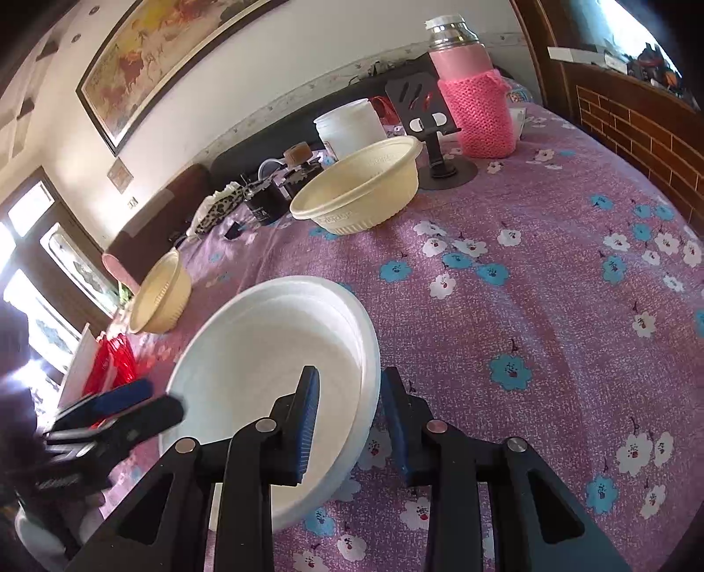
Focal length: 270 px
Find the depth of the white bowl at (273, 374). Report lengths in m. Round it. 0.17 m
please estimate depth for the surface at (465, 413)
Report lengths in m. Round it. 0.12 m
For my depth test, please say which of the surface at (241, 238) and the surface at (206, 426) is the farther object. the surface at (241, 238)
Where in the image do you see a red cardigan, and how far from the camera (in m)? not found
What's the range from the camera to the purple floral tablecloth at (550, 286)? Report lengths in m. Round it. 0.14 m
